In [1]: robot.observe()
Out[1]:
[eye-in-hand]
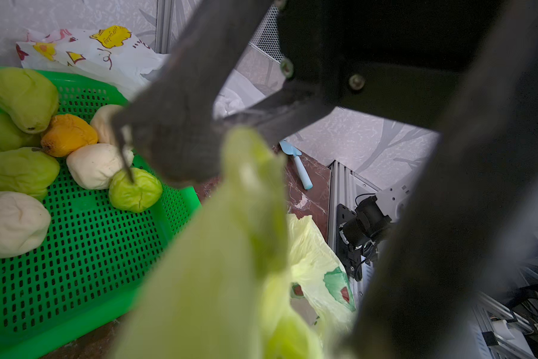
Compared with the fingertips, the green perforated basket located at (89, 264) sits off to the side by 247 mm to the left.
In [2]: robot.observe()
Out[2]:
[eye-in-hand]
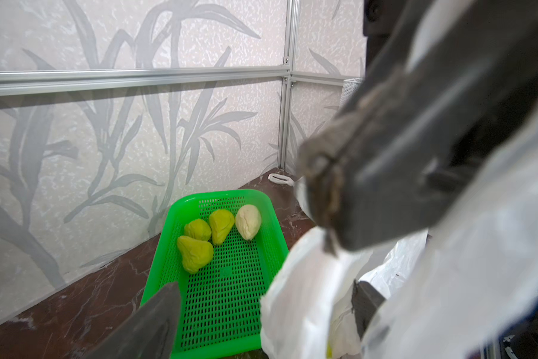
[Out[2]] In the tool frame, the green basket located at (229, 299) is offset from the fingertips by 79 mm to the left, 324 mm down and 215 mm forward.
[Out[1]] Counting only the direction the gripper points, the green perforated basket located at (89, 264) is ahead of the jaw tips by 137 mm.
